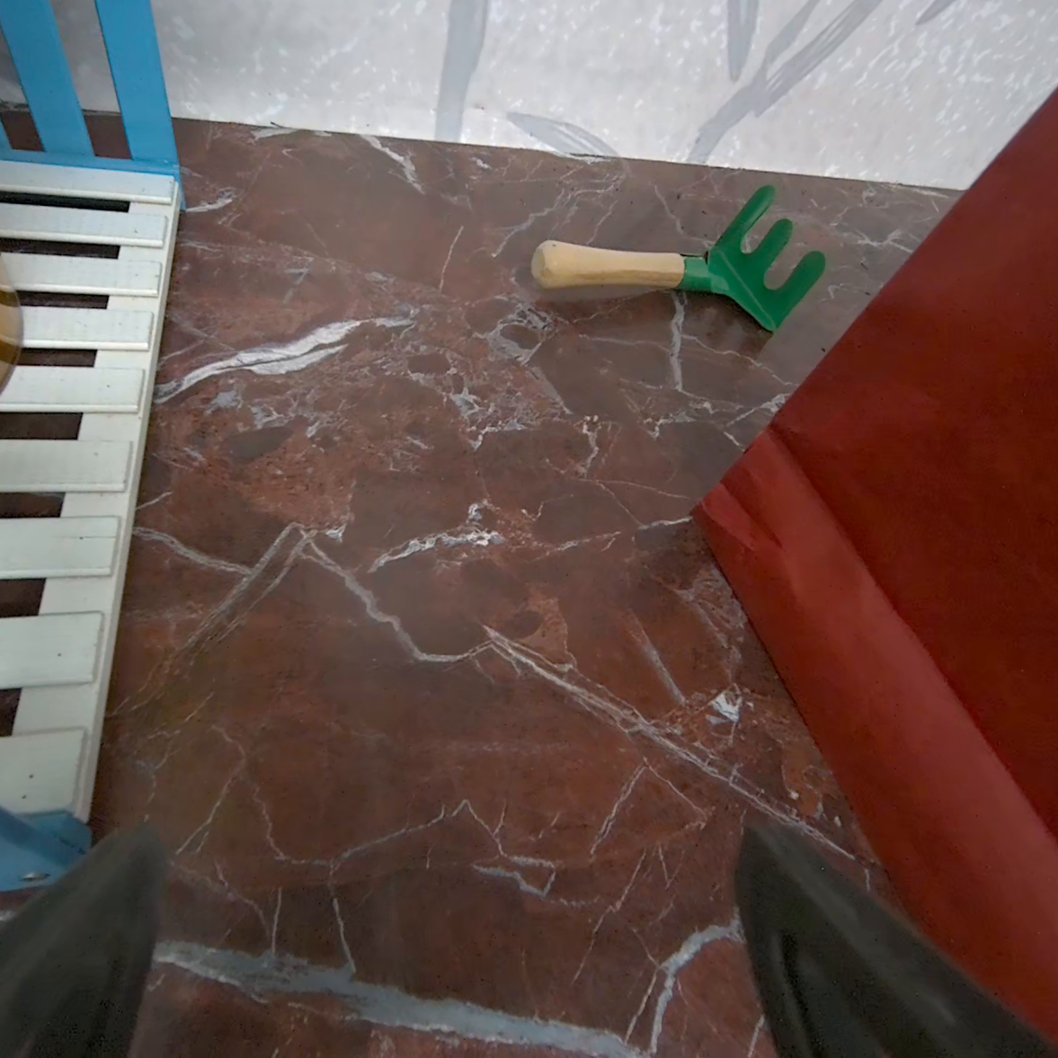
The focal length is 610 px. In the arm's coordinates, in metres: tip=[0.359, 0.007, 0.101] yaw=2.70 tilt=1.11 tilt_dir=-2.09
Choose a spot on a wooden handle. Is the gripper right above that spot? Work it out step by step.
Wooden handle: pixel (568, 265)
Going straight down, the gripper lands at: (395, 914)
Error right in the image ~ 0.072 m
Error up in the image ~ 0.264 m
Image right, in the arm's axes = (cos(yaw), sin(yaw)) = (cos(2.70), sin(2.70)) = (-0.904, 0.427)
Image up, in the arm's axes = (-sin(yaw), cos(yaw)) = (-0.427, -0.904)
Move = error right * image right + error up * image up = 0.072 * (-0.904, 0.427) + 0.264 * (-0.427, -0.904) = (-0.178, -0.208) m
New position = tip + move = (0.359, 0.007) + (-0.178, -0.208) = (0.181, -0.201) m
Distance to move = sqrt((-0.178)**2 + (-0.208)**2) = 0.274 m
Lined up (within 0.02 m)? 0.274 >= 0.02, so no
